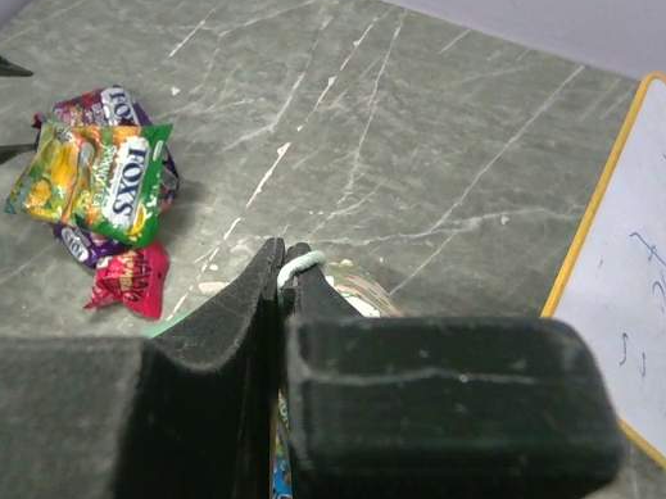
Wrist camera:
Q: Is the green snack packet at (x=90, y=177) slimmer than 0.2 m?
A: Yes
Q: Which is it in the photo: is the green snack packet at (x=90, y=177) up or down from the red candy?
A: Up
Q: To bring the purple packet at (x=102, y=107) over to the red candy, does the robot need to move it down or up in the image?
A: Down
Q: Should the red candy go left or right if it is to be horizontally centred in this photo?
A: Right
